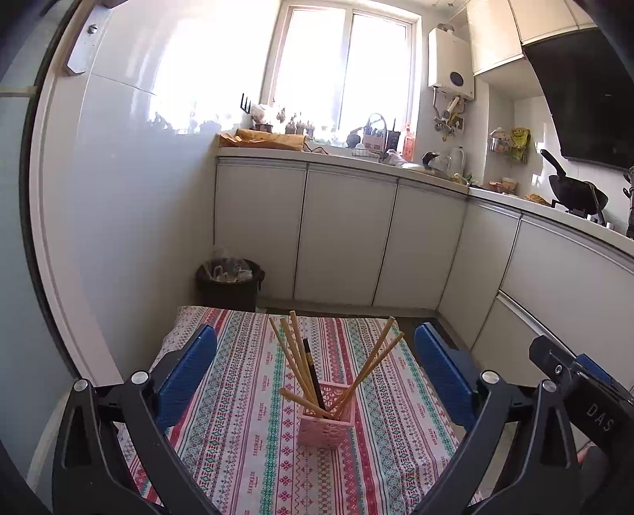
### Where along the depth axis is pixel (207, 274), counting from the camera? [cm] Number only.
91.8

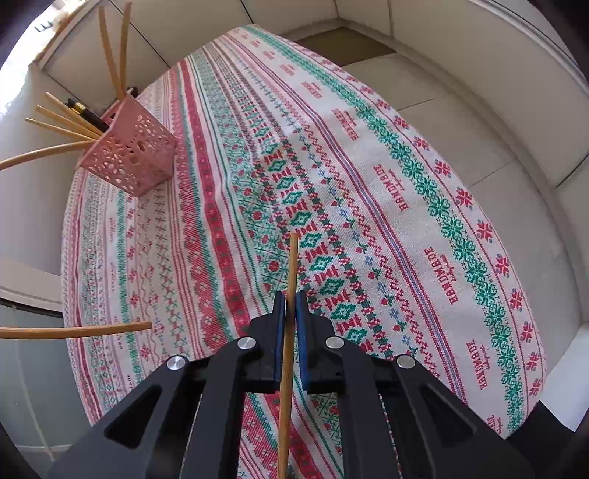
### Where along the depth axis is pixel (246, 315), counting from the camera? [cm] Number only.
15.8

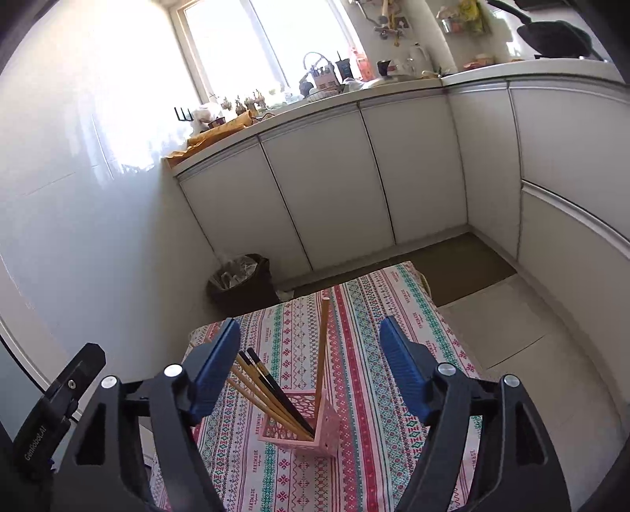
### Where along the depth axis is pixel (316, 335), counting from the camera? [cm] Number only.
48.3

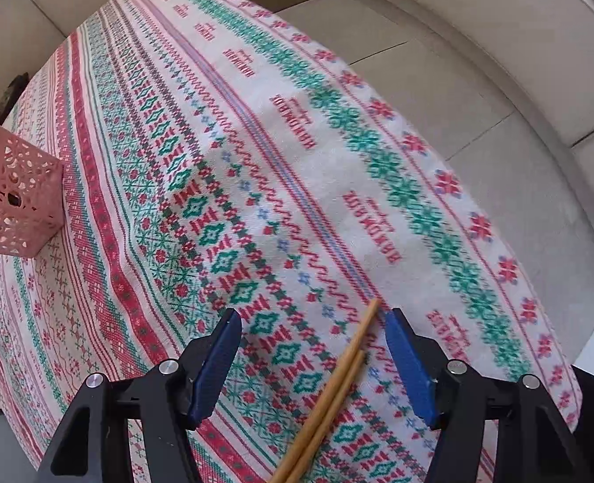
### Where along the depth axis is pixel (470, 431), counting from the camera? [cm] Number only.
4.2

